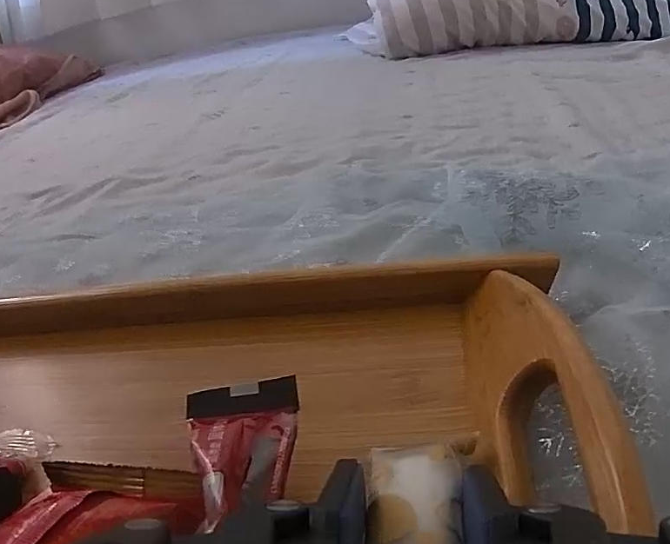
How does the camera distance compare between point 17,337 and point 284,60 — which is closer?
point 17,337

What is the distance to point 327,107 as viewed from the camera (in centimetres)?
69.3

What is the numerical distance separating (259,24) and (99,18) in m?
0.43

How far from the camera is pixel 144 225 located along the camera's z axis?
42.9cm

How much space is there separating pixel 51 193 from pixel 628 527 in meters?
0.57

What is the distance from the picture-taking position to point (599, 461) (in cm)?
14.0

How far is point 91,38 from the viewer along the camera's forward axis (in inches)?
60.25

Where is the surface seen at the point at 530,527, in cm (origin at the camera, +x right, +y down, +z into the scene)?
(2.9, 3.9, 9.1)

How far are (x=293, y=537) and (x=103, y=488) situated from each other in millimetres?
84

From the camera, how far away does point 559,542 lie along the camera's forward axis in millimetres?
80

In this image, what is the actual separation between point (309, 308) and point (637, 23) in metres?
0.94

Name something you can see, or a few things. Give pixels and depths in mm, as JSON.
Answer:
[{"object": "pale dotted snack", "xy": [411, 531], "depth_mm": 120}]

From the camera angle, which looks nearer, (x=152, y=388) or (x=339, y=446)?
(x=339, y=446)

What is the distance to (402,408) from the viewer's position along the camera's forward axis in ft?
0.70

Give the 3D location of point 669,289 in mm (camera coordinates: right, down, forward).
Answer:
(122, 5, 216)

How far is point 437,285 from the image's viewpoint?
266 millimetres

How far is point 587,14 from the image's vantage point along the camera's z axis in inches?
37.02
